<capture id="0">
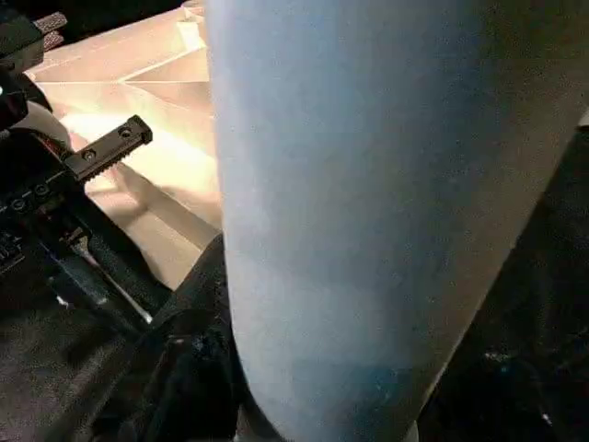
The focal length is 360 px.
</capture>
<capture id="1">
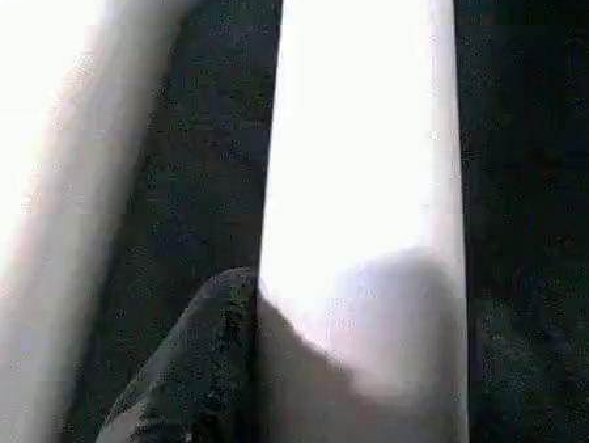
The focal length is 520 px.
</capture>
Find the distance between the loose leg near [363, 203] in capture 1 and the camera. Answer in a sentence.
Seen from the camera, the loose leg near [363, 203] in capture 1 lies at a depth of 3.6 in.
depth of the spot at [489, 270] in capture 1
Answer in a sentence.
From where the picture was taken, the spot at [489, 270] in capture 1 is about 6.4 in away.
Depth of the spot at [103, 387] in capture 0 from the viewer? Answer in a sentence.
The distance between the lens and the spot at [103, 387] in capture 0 is 7.4 in.
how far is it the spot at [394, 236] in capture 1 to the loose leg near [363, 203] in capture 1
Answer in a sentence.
A string stretched from the spot at [394, 236] in capture 1 to the loose leg near [363, 203] in capture 1 would measure 0.3 in.
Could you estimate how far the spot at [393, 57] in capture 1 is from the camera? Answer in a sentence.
Seen from the camera, the spot at [393, 57] in capture 1 lies at a depth of 4.1 in.
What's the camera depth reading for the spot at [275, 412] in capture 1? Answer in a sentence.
The camera sees the spot at [275, 412] in capture 1 at a depth of 3.3 in.
